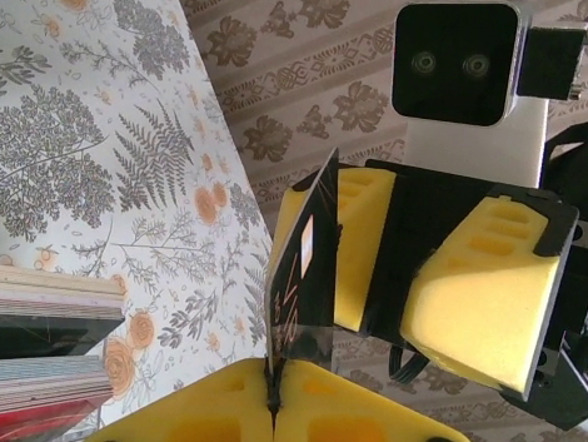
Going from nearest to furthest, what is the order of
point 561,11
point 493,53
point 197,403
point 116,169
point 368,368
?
point 197,403 < point 493,53 < point 116,169 < point 561,11 < point 368,368

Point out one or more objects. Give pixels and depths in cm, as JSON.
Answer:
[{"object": "counter", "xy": [9, 132], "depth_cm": 29.6}, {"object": "black card", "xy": [304, 269], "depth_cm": 10.2}]

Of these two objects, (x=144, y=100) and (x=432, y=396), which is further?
(x=432, y=396)

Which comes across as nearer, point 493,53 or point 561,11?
point 493,53

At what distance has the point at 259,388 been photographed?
3.06 inches

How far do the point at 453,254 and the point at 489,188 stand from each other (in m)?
0.063

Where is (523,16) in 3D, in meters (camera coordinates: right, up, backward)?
(0.074, 0.066, -0.159)

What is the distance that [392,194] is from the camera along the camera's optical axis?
0.586 ft

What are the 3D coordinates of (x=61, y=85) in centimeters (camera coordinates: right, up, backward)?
(-17.4, 10.1, -35.1)

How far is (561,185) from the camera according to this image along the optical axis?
0.229 meters

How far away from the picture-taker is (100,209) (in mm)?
359

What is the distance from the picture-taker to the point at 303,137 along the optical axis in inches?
26.31

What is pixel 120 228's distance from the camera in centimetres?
37.6

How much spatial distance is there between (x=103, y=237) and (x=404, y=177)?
25.2cm

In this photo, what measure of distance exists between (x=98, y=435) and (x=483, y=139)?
0.524 ft

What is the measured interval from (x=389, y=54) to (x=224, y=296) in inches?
14.00

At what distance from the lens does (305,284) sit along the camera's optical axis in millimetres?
104

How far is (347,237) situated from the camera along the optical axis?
146 mm
